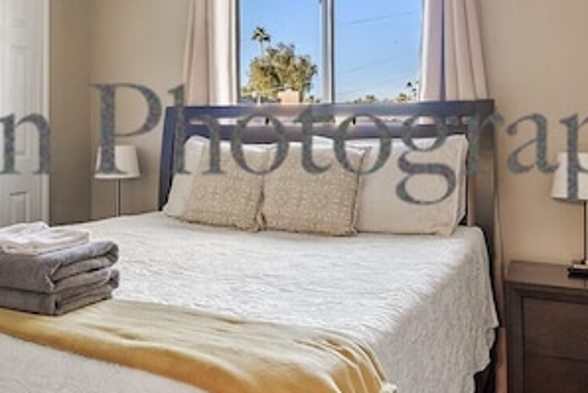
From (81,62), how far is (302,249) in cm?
239

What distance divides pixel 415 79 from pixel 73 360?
267cm

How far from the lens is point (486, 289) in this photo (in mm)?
2980

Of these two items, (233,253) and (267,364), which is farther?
(233,253)

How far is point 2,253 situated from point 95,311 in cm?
27

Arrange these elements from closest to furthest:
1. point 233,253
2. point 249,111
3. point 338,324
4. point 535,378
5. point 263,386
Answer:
1. point 263,386
2. point 338,324
3. point 233,253
4. point 535,378
5. point 249,111

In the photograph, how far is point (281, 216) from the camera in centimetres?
298

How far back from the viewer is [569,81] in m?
3.21

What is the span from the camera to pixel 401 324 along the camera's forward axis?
1666 mm

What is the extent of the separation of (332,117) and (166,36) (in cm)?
126

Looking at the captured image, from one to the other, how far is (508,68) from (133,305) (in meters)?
2.39

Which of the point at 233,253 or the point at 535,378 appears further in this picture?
the point at 535,378

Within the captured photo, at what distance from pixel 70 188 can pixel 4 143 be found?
63 centimetres

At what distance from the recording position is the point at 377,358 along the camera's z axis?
4.82 ft

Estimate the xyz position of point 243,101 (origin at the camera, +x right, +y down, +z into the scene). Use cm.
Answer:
(-31, -57, 385)

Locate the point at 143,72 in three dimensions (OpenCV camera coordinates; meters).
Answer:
(-0.98, -0.81, 4.05)

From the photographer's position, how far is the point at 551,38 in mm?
3219

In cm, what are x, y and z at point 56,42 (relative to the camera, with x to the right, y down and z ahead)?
(-152, -98, 388)

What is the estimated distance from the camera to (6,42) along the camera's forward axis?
348 cm

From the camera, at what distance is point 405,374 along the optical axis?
1.62 metres

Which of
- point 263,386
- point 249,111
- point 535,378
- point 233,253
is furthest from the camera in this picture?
point 249,111

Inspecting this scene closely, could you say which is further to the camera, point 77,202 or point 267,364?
point 77,202

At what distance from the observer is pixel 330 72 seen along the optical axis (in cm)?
368
